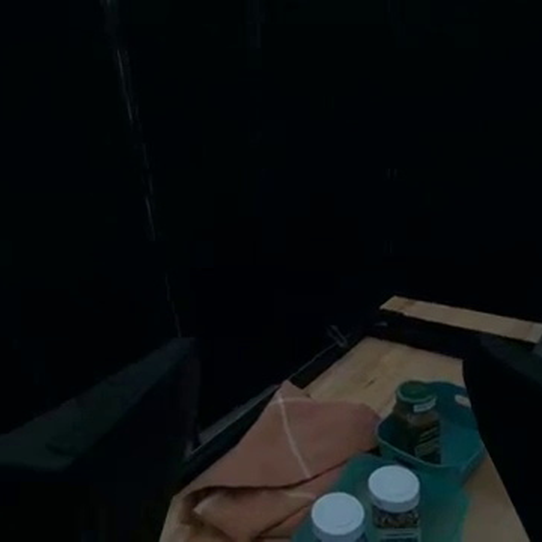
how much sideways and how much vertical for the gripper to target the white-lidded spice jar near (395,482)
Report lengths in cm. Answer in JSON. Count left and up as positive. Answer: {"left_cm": -8.4, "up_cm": -26.9}
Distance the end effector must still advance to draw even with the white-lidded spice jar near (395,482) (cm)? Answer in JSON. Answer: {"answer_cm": 25.1}
